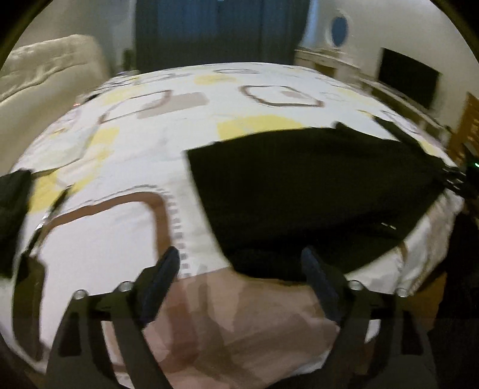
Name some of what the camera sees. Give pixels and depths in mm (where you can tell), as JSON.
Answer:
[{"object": "dark screen", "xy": [407, 79]}, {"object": "pants", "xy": [314, 195], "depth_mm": 198}]

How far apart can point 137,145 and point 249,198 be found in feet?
0.825

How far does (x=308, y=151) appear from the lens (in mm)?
252

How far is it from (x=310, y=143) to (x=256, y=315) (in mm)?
248

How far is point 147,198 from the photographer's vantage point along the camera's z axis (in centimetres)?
20.4

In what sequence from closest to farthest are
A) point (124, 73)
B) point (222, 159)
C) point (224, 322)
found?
point (224, 322) → point (222, 159) → point (124, 73)

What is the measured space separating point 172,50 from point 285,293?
10.266ft

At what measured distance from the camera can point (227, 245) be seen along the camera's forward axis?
0.522 feet

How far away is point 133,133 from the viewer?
0.331m

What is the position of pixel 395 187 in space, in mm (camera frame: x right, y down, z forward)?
(248, -21, 217)

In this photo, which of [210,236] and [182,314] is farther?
[210,236]

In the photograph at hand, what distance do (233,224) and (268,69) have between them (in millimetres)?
1312

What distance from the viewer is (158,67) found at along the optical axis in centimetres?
205.6

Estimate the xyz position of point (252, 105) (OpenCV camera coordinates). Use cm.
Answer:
(2.8, -24.6, 43.3)

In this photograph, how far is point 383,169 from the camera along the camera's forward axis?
0.253 metres

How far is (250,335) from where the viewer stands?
0.115m

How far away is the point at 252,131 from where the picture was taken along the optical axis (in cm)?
32.4
